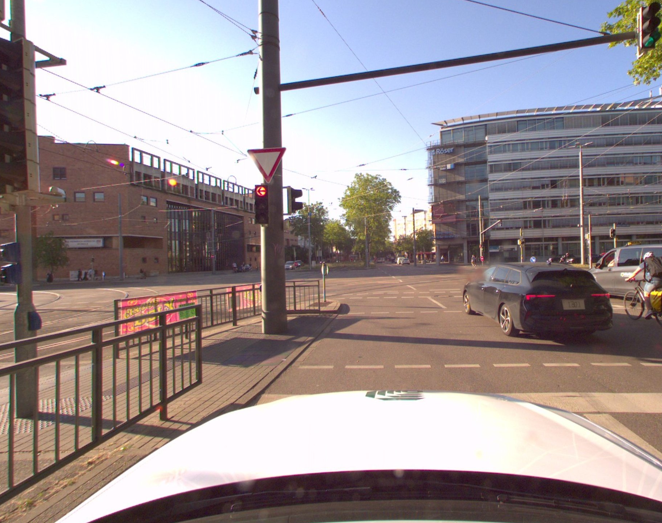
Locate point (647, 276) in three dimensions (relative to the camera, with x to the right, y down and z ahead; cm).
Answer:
(685, 34, 656)

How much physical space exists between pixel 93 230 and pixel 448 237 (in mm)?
55705

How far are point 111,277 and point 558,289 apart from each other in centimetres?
6480

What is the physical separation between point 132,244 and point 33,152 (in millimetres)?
68872

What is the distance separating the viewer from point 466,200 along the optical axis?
194ft

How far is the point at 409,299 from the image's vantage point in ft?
42.5

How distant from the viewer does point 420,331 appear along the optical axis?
725 centimetres

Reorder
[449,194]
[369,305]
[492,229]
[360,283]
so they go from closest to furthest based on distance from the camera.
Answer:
[369,305] < [360,283] < [492,229] < [449,194]

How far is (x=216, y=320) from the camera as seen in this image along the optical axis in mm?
10456

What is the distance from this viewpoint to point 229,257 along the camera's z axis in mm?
78472

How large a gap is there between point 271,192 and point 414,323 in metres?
4.35

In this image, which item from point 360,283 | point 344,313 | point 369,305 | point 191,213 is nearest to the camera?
point 344,313

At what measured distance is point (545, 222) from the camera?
182 feet

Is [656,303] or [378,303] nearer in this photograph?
[656,303]

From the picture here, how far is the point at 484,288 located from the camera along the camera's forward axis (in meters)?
7.55

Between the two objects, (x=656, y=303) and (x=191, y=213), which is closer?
(x=656, y=303)

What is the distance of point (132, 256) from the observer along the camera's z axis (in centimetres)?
6019

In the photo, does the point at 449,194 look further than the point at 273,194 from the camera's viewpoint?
Yes

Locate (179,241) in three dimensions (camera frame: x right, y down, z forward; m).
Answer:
(-26.23, -3.62, 68.69)

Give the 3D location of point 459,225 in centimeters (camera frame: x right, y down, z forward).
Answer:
(2325, -643, 5972)

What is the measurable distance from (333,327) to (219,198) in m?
78.2

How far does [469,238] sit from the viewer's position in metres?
59.2

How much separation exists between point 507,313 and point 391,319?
10.1ft
